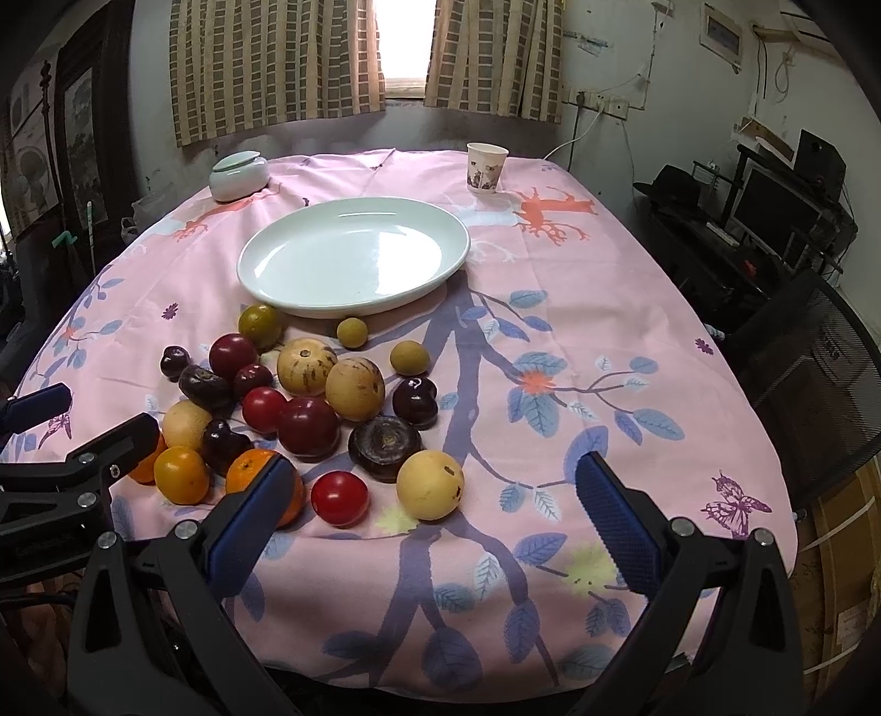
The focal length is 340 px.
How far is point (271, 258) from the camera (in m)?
0.354
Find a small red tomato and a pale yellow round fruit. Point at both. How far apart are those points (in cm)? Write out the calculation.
Small red tomato: pixel (339, 497), depth: about 16.2 cm
Pale yellow round fruit: pixel (430, 485), depth: about 16.5 cm
Gap across the image: about 4.8 cm
Depth gap = 16.5 - 16.2 = 0.3 cm
Distance = sqrt(gap across the image^2 + depth gap^2) = sqrt(4.8^2 + 0.3^2) = 4.8 cm
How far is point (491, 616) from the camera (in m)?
0.129
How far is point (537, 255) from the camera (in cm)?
38.3
